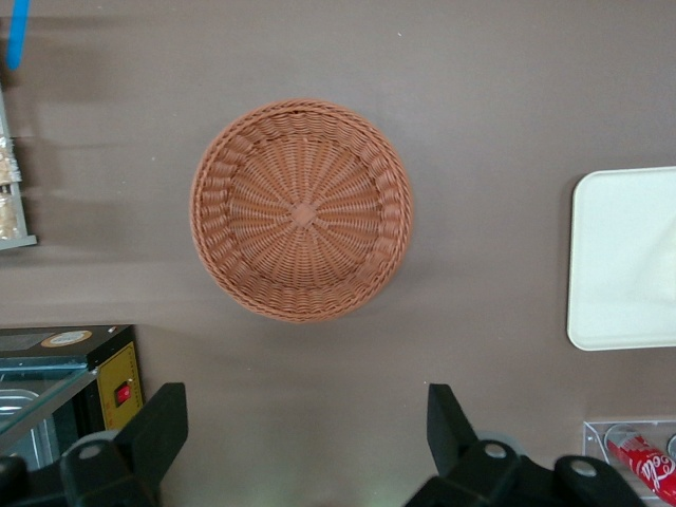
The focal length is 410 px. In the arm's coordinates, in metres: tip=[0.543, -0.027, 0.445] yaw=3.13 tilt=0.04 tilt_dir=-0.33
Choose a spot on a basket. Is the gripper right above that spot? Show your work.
Basket: at (301, 211)
Where the gripper would land: (341, 249)
Error right in the image ≈ -0.055 m
Error up in the image ≈ 0.054 m
Image right, in the arm's axes = (cos(yaw), sin(yaw)) = (cos(3.13), sin(3.13)) = (-1.000, 0.012)
Image up, in the arm's axes = (-sin(yaw), cos(yaw)) = (-0.012, -1.000)
Move = error right × image right + error up × image up = -0.055 × (-1.000, 0.012) + 0.054 × (-0.012, -1.000) = (0.054, -0.055) m
Goal = tip + move = (0.543, -0.027) + (0.054, -0.055) = (0.597, -0.082) m
Distance to move = √(0.054² + (-0.055)²) = 0.077 m
Lined up (within 0.02 m)? 0.077 ≥ 0.02, so no
